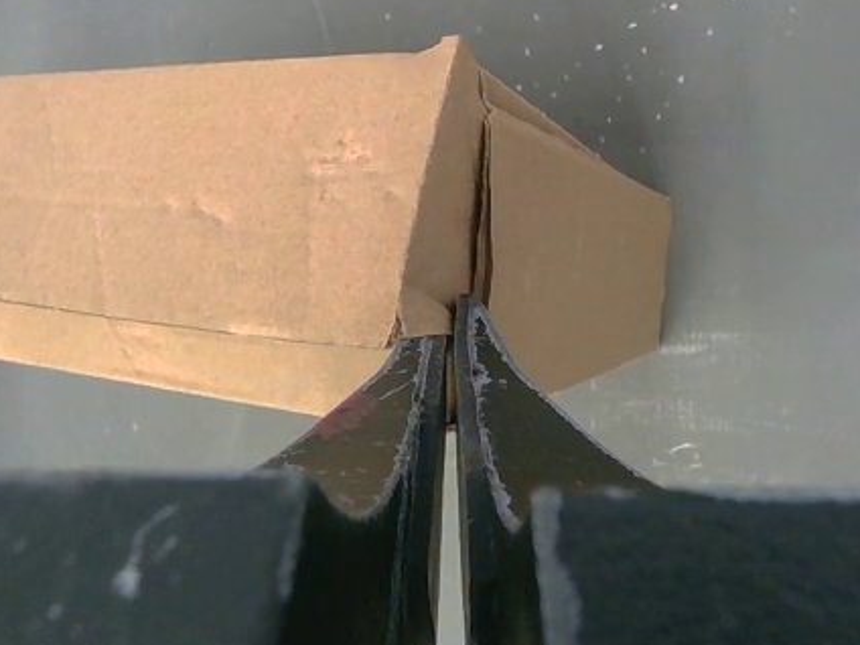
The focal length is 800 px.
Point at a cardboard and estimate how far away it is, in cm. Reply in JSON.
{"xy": [224, 230], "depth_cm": 14.6}
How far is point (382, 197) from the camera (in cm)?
13.5
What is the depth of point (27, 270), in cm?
16.2
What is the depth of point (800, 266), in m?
0.29
